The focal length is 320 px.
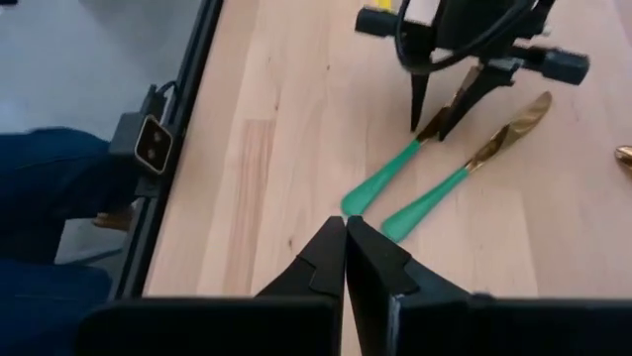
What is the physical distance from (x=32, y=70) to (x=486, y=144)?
2053 millimetres

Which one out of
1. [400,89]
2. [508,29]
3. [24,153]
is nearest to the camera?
[508,29]

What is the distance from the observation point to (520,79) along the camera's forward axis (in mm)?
340

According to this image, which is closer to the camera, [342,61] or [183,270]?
[183,270]

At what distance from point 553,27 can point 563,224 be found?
23.5cm

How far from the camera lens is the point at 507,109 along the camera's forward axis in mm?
327

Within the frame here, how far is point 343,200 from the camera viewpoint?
0.980 feet

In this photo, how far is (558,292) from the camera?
0.258m

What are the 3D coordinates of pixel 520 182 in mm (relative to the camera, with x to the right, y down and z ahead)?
(188, 5, 296)

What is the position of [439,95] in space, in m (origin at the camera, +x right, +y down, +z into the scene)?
(0.129, -0.086, 0.339)

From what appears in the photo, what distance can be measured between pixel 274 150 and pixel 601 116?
12.77 inches

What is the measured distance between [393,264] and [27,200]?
800 millimetres

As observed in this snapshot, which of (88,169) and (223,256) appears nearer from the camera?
(223,256)

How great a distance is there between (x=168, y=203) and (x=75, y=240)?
1116mm

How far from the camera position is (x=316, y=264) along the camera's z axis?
71 millimetres

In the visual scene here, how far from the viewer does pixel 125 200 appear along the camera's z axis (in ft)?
2.513

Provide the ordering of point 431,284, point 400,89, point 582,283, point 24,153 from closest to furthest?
point 431,284 → point 582,283 → point 400,89 → point 24,153

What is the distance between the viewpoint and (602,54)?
0.346 metres

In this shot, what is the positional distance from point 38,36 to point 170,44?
0.734 meters

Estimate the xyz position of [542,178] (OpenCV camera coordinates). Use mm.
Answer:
(208, 1, 296)

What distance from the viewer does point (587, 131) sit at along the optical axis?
312mm

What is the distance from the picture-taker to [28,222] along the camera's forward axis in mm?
644
